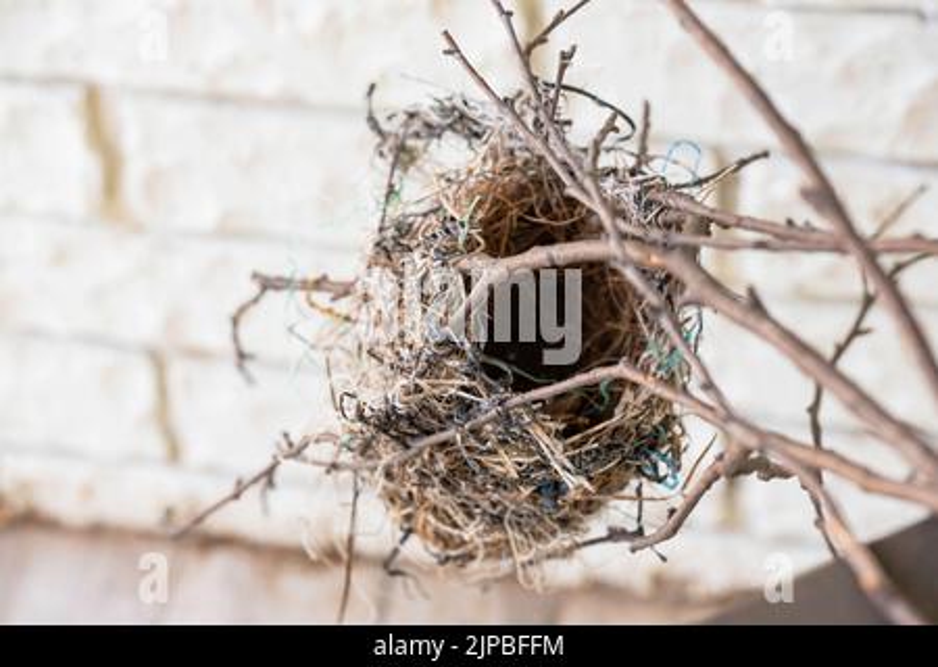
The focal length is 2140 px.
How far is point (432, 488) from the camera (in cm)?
53.0
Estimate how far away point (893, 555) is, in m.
0.497
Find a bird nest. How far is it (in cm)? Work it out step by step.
Position in the image: (492, 382)
Edges: (467, 103), (530, 565)
Span in the image = sqrt((530 - 467)^2 + (565 - 103)^2) = 466 px
Real span: about 11.5 cm
Distance from the camera = focal length * real span / span in the image = 2140 * 11.5 / 466 = 52.8 cm
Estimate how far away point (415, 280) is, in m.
0.514
